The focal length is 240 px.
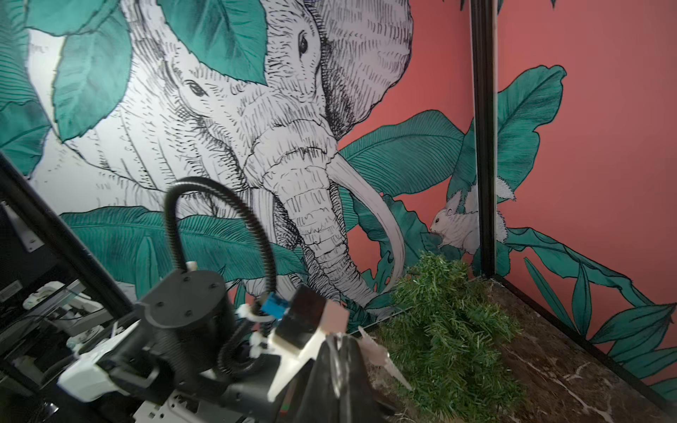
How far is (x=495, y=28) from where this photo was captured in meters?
0.53

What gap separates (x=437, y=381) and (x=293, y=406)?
0.27 metres

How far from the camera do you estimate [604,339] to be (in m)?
0.53

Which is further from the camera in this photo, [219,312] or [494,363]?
[494,363]

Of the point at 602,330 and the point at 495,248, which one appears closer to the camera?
the point at 602,330

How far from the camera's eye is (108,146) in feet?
1.55

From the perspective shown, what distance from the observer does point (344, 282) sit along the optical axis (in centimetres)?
71.8

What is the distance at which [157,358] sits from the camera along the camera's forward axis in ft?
0.72

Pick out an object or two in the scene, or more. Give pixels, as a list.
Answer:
- wire (338,379)

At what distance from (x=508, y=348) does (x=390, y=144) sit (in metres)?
0.55

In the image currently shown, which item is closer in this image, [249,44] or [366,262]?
[249,44]

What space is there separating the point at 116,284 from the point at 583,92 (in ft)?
3.47

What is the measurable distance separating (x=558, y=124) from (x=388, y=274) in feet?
1.70

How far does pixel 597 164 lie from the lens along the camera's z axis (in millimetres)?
435

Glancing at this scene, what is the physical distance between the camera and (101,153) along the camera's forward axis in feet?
1.56

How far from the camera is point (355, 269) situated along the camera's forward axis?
2.326 feet

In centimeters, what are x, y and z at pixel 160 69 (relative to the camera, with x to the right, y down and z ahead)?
(-32.6, -25.7, 44.2)

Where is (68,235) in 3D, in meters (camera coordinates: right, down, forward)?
(-0.579, 0.037, 0.512)
